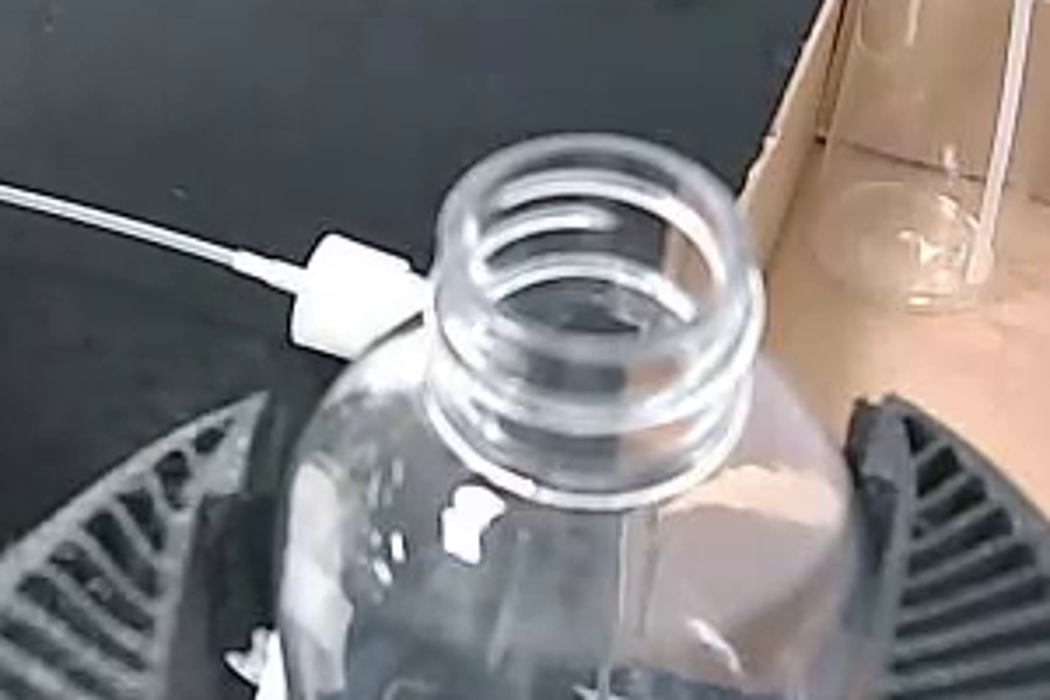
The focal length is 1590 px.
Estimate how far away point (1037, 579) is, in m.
0.104
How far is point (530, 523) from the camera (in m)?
0.104
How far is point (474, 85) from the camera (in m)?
0.392
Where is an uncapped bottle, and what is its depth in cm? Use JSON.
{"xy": [565, 638], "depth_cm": 10.4}
